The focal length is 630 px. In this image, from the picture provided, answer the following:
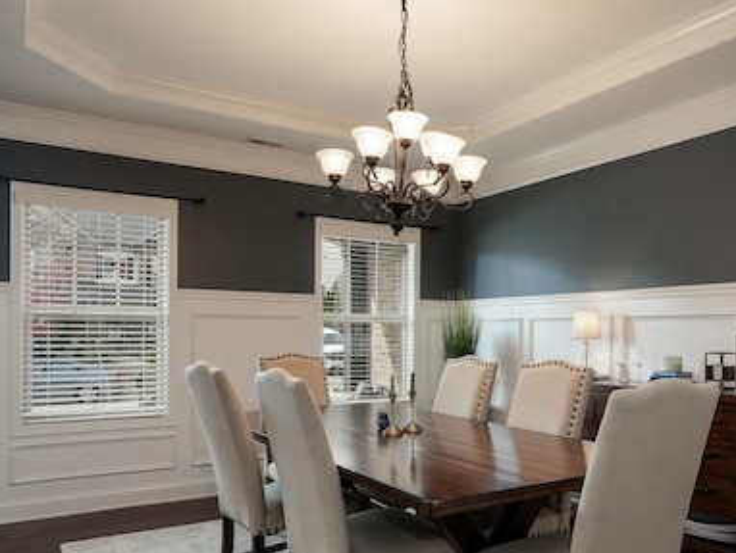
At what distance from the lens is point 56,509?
166 inches

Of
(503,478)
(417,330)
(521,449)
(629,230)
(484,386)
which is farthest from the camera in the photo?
(417,330)

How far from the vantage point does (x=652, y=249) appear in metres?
4.08

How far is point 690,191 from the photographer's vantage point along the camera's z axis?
12.7ft

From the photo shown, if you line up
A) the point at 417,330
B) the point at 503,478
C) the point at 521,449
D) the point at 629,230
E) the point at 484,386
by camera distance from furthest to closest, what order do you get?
the point at 417,330 → the point at 629,230 → the point at 484,386 → the point at 521,449 → the point at 503,478

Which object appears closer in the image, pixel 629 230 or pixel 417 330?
pixel 629 230

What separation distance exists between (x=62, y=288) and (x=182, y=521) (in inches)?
69.5

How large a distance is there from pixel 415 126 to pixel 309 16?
939mm

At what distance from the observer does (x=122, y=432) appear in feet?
14.7

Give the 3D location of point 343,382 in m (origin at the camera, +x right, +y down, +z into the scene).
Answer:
(-0.20, 0.93, 5.46)

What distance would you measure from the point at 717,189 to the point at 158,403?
402cm

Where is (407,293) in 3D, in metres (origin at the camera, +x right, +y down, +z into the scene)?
(0.38, 0.17, 5.79)

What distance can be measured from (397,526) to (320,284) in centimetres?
313

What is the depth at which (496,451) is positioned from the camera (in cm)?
241

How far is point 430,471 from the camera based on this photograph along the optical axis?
6.88 ft

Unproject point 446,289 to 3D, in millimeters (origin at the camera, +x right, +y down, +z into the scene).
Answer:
(751, 141, 5943)

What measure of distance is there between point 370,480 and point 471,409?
163 centimetres

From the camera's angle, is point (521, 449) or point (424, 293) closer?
point (521, 449)

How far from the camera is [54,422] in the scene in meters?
4.28

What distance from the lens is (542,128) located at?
14.2ft

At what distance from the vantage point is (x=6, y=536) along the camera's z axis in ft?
12.5

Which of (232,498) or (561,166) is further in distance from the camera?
(561,166)

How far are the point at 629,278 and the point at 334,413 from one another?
2223 mm
